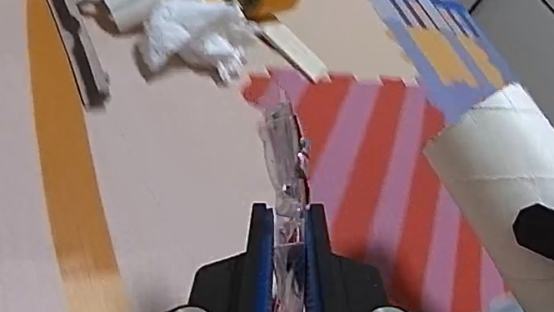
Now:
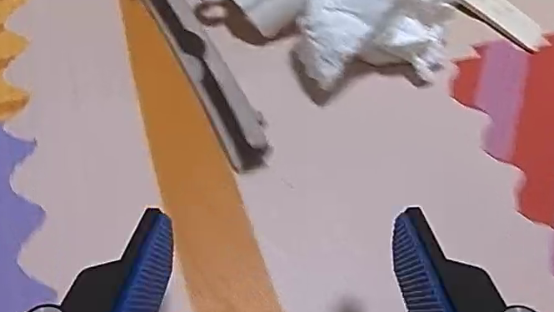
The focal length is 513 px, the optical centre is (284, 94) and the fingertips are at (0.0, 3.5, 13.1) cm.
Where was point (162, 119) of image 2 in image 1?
[42, 67]
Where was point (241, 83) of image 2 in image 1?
[98, 55]
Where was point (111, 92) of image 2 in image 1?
[11, 43]
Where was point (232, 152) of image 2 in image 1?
[84, 95]
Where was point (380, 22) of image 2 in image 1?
[197, 33]
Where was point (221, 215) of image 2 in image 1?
[70, 134]
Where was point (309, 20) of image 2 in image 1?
[151, 24]
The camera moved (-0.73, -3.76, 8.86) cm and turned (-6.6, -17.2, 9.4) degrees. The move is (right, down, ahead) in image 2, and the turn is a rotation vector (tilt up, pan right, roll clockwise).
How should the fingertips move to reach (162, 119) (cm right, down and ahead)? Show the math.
Match in image 1: (42, 67)
Lens distortion: noticeable, but triangulation still works here
With the camera's turn undone = (42, 67) rotated by (6.6, 17.2, -9.4) degrees = (204, 37)
Disparity in y = 37 - 119 = -82 px
Pixels from centre = 37 - 94 = -57 px
Depth = (focal length · move down - pixels from centre · move ahead) / disparity = (513 · (-3.76) - (-57) · 8.86) / (-82) = (-1928.88 - (-505.02)) / (-82) = -1423.86 / (-82) = 17.4 cm
Right of the camera = (x - centre x) · depth / focal length = (162 - 284) · 17.4 / 513 = -4.1 cm
Down from the camera = (y - centre y) · depth / focal length = (119 - 94) · 17.4 / 513 = 0.8 cm
Offset = (right, down, depth) - fingertips = (-4.1, 0.8, 17.4) - (0.0, 3.5, 13.1) = (-4.1, -2.7, 4.3) cm
Would the fingertips close on that exact spot? no
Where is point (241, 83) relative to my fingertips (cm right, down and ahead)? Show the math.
Match in image 1: (98, 55)
Lens distortion: small
With the camera's turn undone = (98, 55) rotated by (6.6, 17.2, -9.4) degrees = (250, 16)
Disparity in y = 16 - 83 = -67 px
Pixels from centre = 16 - 94 = -78 px
Depth = (focal length · move down - pixels from centre · move ahead) / disparity = (513 · (-3.76) - (-78) · 8.86) / (-67) = (-1928.88 - (-691.08)) / (-67) = -1237.8 / (-67) = 18.5 cm
Right of the camera = (x - centre x) · depth / focal length = (241 - 284) · 18.5 / 513 = -1.6 cm
Down from the camera = (y - centre y) · depth / focal length = (83 - 94) · 18.5 / 513 = -0.4 cm
Offset = (right, down, depth) - fingertips = (-1.6, -0.4, 18.5) - (0.0, 3.5, 13.1) = (-1.6, -3.9, 5.4) cm
Would the fingertips close on that exact spot? no
